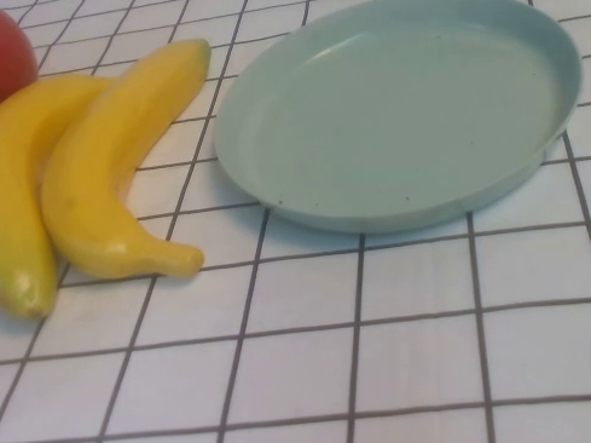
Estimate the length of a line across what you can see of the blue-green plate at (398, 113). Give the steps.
Physical size ≈ 19.4 cm
Edge pixels: (219, 156), (582, 70)
Size in the image = √((582 − 219)² + (156 − 70)²) = 373 px
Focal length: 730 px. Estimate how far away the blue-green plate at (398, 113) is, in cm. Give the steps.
Depth = focal length × physical size ÷ size in the image = 730 × 19.4 ÷ 373 = 38.0 cm
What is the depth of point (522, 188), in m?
0.346
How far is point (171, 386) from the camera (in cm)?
30.3
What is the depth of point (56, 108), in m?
0.420
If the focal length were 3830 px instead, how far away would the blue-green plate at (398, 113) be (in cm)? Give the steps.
Depth = focal length × physical size ÷ size in the image = 3830 × 19.4 ÷ 373 = 199.2 cm
